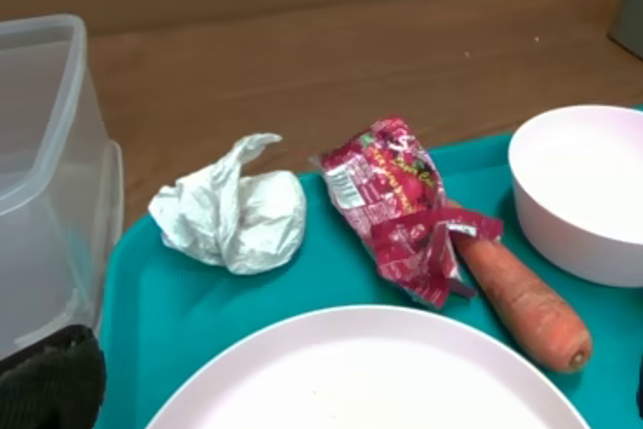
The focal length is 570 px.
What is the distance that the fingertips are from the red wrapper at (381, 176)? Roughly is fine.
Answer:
From the fingertips, the distance to the red wrapper at (381, 176) comes to 24 cm.
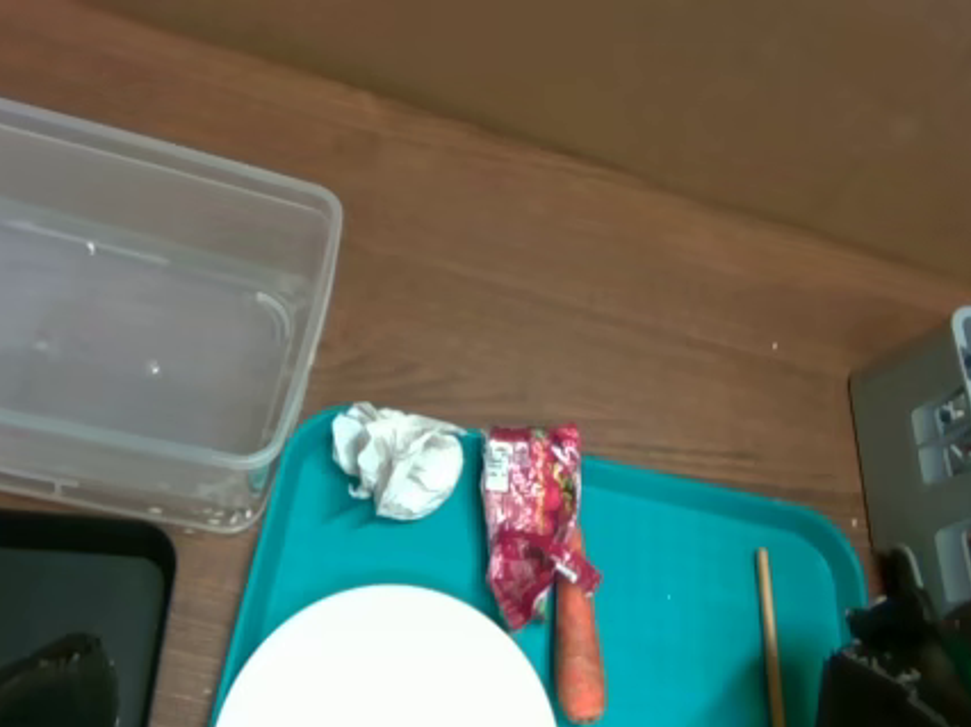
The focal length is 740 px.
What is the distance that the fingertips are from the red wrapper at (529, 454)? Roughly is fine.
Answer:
From the fingertips, the distance to the red wrapper at (529, 454) comes to 38 cm.
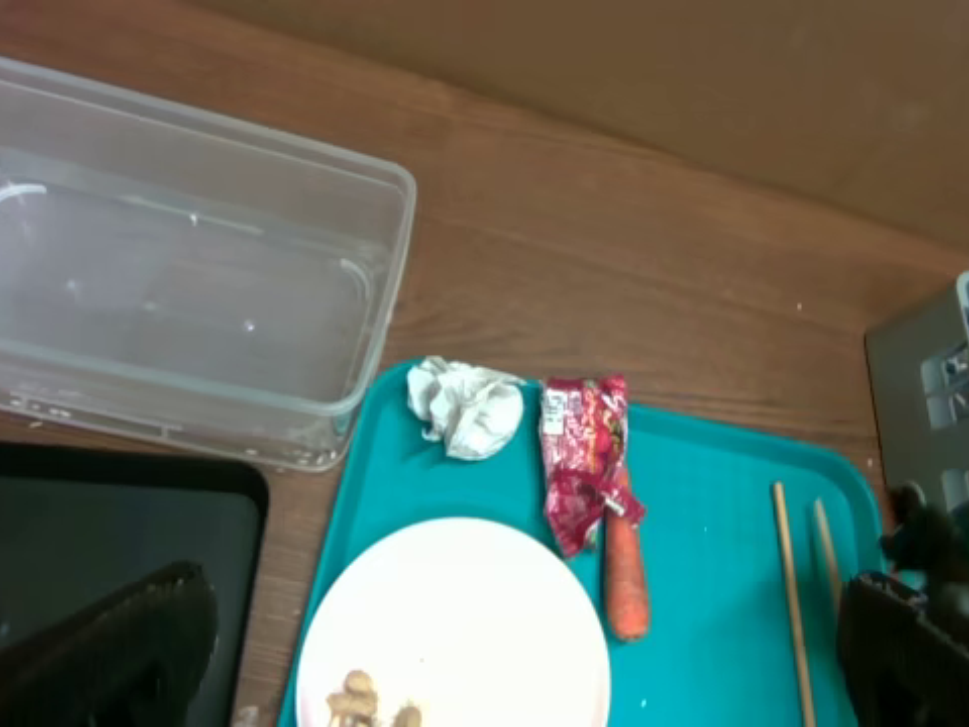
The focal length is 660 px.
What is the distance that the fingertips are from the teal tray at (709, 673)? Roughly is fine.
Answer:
From the fingertips, the distance to the teal tray at (709, 673) comes to 41 cm.
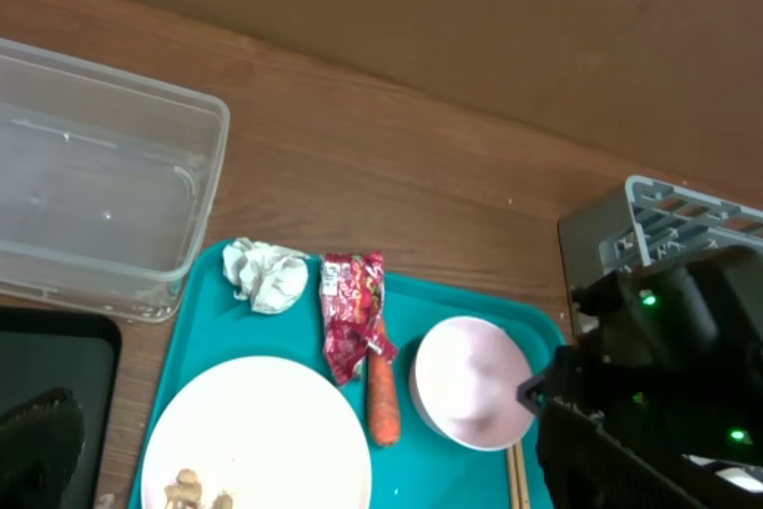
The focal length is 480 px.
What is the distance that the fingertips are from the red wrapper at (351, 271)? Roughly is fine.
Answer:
From the fingertips, the distance to the red wrapper at (351, 271) comes to 38 cm.
